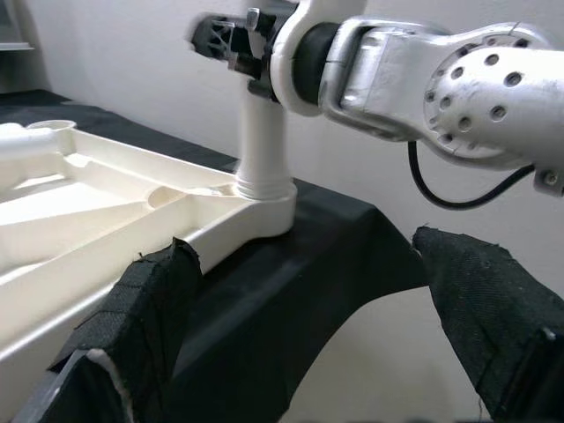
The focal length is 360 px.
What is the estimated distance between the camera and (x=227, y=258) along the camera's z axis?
0.289 metres

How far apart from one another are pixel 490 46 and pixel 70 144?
1.427 feet

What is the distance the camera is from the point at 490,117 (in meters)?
0.145

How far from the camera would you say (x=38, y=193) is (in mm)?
374

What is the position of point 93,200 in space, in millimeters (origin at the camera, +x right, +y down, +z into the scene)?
(-200, -18, 376)

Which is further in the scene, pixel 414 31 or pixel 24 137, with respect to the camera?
pixel 24 137

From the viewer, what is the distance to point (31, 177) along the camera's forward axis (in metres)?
0.394

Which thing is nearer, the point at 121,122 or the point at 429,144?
the point at 429,144

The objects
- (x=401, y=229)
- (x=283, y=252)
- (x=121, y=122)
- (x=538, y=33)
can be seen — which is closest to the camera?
(x=538, y=33)

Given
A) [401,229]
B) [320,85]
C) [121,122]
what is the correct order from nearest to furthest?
[320,85], [401,229], [121,122]

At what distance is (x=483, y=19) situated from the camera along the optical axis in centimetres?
31.6

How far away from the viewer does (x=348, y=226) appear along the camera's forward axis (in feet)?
1.173

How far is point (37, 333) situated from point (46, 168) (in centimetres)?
30.7

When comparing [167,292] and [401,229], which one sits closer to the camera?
[167,292]

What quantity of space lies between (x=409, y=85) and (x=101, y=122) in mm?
579

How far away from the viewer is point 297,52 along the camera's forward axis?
0.199m

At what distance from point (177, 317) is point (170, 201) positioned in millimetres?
231

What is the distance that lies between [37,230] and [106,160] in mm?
172

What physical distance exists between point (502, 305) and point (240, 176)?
0.270 m

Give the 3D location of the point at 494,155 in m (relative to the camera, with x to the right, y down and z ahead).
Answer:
(0.092, -0.027, 0.152)

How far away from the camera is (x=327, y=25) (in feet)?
0.640

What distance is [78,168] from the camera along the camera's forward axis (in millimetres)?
397

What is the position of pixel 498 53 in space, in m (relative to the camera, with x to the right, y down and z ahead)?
(0.088, -0.067, 0.143)
